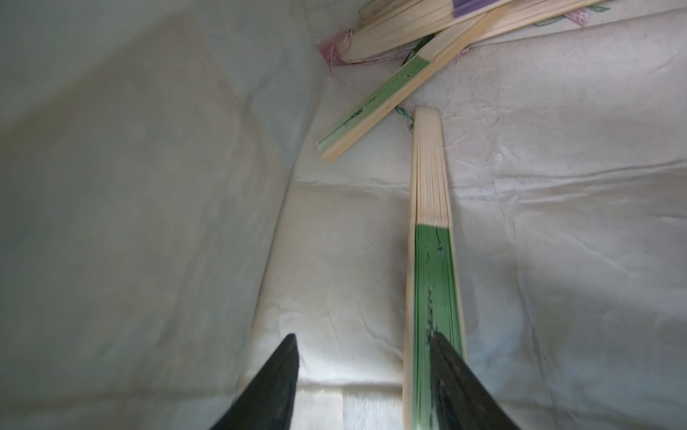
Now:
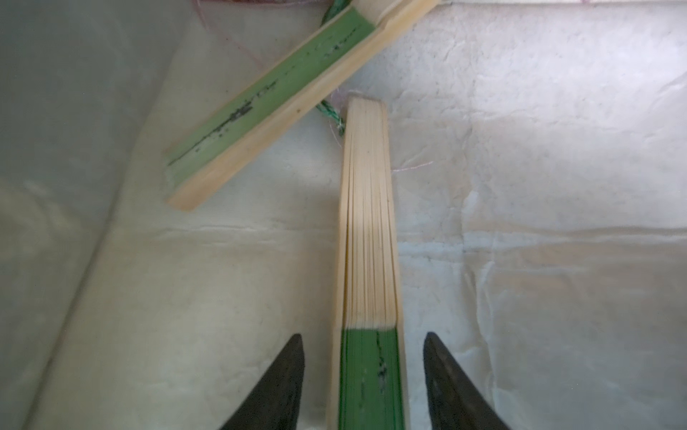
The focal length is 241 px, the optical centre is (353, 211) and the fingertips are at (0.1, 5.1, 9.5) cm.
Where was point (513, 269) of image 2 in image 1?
[532, 200]
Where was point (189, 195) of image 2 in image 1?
[331, 153]
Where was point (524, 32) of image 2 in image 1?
[530, 55]
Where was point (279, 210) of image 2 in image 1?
[374, 174]
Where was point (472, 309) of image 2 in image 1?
[503, 228]
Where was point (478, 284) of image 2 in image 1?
[507, 212]
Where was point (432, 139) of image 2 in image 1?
[471, 127]
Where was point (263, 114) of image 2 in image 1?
[368, 112]
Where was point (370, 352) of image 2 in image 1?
[432, 237]
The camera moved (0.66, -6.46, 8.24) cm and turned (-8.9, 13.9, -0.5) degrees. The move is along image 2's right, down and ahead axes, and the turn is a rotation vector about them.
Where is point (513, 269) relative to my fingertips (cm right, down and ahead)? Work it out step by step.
In image 1: (532, 200)
Lens distortion: small
Without the rotation = (532, 200) rotated by (8.9, -13.9, 0.5) degrees = (456, 167)
Disparity in y = 167 − 269 = -102 px
Pixels from centre = 167 − 211 = -44 px
Depth = (focal length × move down − pixels from centre × move ahead) / disparity = (241 × (-6.46) − (-44) × 8.24) / (-102) = (-1556.86 − (-362.56)) / (-102) = -1194.3 / (-102) = 11.7 cm
Right of the camera = (x − centre x) × depth / focal length = (513 − 353) × 11.7 / 241 = 7.8 cm
Down from the camera = (y − centre y) × depth / focal length = (269 − 211) × 11.7 / 241 = 2.8 cm
From the fingertips = (right, down, depth) − fingertips = (7.8, 2.8, 11.7) − (0.1, 5.1, 9.5) = (7.7, -2.3, 2.2) cm
Would closing now pinch that exact spot? no
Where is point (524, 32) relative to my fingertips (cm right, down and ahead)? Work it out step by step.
In image 1: (530, 55)
Lens distortion: small
Without the rotation = (530, 55) rotated by (8.9, -13.9, 0.5) degrees = (467, 25)
Disparity in x = 467 − 524 = -57 px
Pixels from centre = 467 − 353 = 114 px
Depth = (focal length × move right − pixels from centre × move ahead) / disparity = (241 × 0.66 − 114 × 8.24) / (-57) = (159.06 − 939.36) / (-57) = -780.3 / (-57) = 13.7 cm
Right of the camera ≈ 9.7 cm
Down from the camera ≈ -9.5 cm
From the fingertips = (right, down, depth) − fingertips = (9.7, -9.5, 13.7) − (0.1, 5.1, 9.5) = (9.6, -14.6, 4.2) cm
Would closing now pinch that exact spot? no
